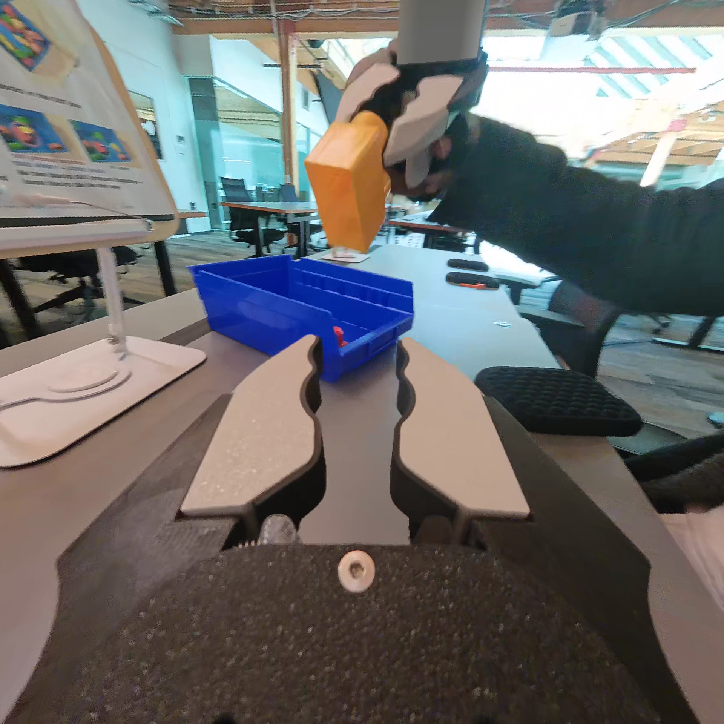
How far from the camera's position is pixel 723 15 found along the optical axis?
3261 millimetres

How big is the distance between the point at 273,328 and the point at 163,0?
6.77 m

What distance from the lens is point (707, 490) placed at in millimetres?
262

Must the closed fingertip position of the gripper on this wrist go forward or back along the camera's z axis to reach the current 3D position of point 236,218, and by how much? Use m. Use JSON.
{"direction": "forward", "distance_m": 3.209}

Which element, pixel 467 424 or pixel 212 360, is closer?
pixel 467 424

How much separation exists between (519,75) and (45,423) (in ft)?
22.61

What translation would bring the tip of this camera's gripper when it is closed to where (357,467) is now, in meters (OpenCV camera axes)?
(-0.003, 0.105, 0.133)

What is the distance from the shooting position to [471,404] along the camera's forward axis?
9.0cm

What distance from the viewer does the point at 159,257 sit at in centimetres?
219.7

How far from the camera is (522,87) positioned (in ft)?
15.74

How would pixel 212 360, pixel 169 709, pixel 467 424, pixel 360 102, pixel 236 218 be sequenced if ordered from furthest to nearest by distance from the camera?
pixel 236 218 → pixel 212 360 → pixel 360 102 → pixel 467 424 → pixel 169 709

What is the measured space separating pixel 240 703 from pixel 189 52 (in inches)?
282.66

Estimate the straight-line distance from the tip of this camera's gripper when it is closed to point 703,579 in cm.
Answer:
30.9

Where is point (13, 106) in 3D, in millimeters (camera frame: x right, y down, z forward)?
(-300, -220, 261)

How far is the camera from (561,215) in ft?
1.05

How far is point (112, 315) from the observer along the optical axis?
0.39m

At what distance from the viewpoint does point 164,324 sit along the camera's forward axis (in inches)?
20.13

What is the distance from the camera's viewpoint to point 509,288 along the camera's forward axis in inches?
52.65

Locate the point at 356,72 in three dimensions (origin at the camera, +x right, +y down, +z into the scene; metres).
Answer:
(-0.004, -0.215, 0.225)

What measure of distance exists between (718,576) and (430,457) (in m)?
0.31

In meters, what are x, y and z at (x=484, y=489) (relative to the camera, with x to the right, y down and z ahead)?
(0.027, 0.028, 0.066)

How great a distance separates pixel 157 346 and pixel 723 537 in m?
0.62

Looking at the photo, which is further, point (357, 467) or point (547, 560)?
point (357, 467)

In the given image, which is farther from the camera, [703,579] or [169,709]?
[703,579]

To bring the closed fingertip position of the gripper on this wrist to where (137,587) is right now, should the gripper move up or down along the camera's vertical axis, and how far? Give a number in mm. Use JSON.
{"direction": "down", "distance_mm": 46}

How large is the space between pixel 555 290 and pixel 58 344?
1.51 m

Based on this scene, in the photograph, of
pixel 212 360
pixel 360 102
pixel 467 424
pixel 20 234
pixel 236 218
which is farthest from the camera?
pixel 236 218
